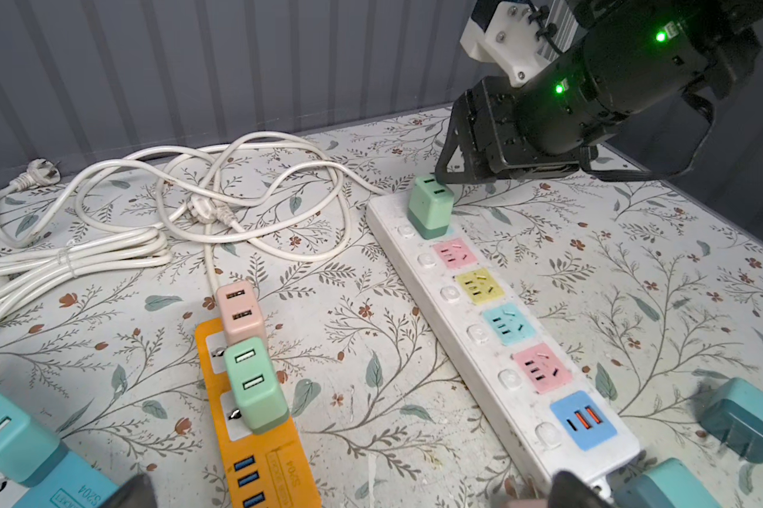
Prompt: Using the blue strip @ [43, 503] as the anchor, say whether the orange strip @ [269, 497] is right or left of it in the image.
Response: right

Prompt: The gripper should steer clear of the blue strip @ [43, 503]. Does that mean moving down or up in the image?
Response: up

